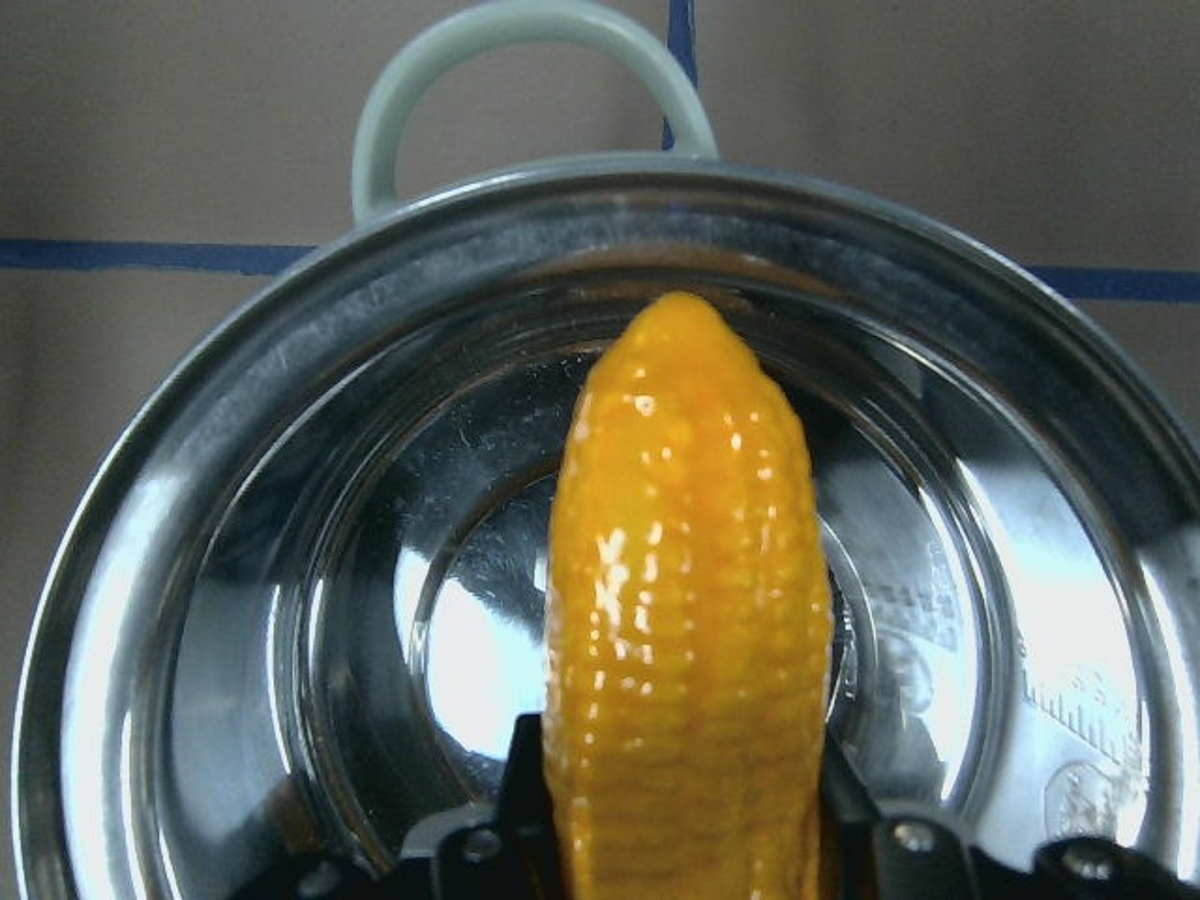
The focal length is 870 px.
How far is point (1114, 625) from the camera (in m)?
0.179
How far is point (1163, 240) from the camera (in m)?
0.279
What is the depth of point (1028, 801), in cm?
20.8
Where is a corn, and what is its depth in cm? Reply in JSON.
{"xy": [689, 627], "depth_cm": 12.1}
